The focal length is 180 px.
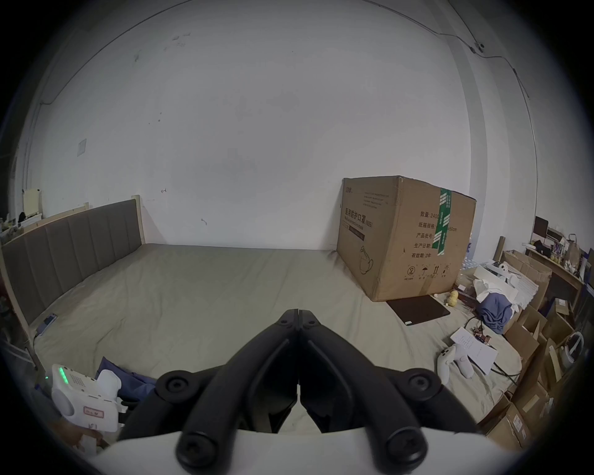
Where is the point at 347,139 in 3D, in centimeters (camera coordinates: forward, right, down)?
(101.4, 33.6, -64.8)

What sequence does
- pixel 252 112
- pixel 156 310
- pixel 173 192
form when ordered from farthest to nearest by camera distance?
pixel 173 192, pixel 252 112, pixel 156 310

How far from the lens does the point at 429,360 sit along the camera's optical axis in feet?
1.093

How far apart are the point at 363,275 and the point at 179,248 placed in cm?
114.4

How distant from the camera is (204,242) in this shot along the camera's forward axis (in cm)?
114.0

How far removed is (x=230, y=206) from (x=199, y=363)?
94.4 centimetres

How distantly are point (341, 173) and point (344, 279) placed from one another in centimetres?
68.2

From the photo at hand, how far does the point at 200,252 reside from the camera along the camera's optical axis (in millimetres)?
1011

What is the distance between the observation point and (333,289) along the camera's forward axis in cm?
72.9

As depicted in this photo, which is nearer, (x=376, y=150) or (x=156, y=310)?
(x=156, y=310)

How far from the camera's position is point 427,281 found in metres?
0.643

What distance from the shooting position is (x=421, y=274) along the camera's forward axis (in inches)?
24.63

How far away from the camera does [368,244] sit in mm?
742

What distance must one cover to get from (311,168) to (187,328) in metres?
1.051

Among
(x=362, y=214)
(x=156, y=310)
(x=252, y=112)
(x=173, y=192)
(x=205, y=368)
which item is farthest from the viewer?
(x=173, y=192)

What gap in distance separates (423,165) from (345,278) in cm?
112.2

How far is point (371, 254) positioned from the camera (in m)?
0.708

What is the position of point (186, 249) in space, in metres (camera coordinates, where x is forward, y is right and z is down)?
(1.039, -0.741, 0.075)

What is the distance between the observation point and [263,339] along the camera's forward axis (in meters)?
0.076

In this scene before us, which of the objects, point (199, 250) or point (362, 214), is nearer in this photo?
point (362, 214)

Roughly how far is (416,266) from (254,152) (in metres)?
1.072

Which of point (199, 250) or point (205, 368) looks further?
point (199, 250)

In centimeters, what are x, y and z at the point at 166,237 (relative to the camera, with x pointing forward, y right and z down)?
(109.9, -98.1, 0.0)
